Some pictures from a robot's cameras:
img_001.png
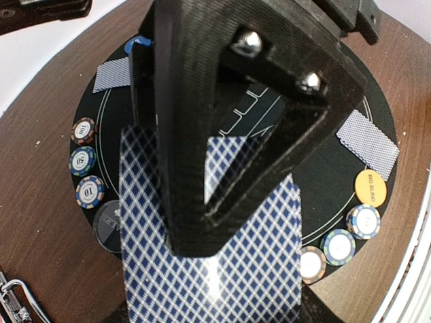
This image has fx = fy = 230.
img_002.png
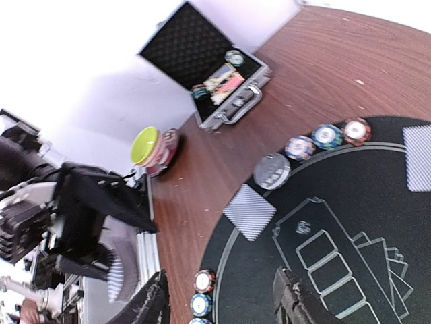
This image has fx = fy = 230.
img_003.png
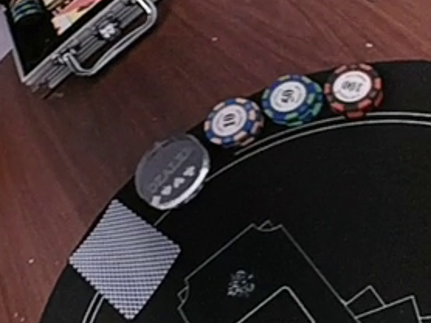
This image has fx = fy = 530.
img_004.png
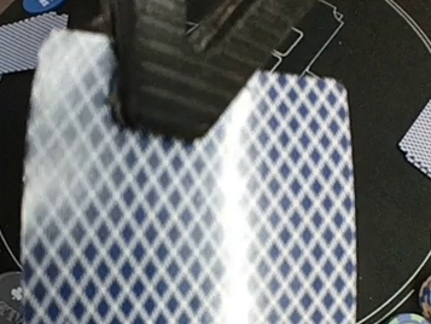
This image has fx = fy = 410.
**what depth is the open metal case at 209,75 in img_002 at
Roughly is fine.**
About 64 cm.

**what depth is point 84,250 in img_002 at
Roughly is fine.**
Its depth is about 20 cm.

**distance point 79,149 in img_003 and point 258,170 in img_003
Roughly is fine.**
Around 19 cm.

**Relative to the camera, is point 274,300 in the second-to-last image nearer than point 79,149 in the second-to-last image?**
Yep

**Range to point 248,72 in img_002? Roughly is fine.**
The camera is 54 cm from point 248,72 in img_002.

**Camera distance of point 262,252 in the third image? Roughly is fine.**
It's 33 cm away.

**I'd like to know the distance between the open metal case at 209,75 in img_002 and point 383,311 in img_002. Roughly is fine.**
Close to 66 cm.

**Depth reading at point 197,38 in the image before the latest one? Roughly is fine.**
Its depth is about 47 cm.

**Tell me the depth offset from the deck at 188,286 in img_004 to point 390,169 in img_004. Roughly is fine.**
20 cm, approximately.

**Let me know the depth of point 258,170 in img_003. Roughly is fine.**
Roughly 36 cm from the viewpoint.

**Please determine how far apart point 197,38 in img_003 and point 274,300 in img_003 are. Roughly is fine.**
My estimate is 26 cm.

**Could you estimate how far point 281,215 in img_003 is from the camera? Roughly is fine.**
I'd say 34 cm.

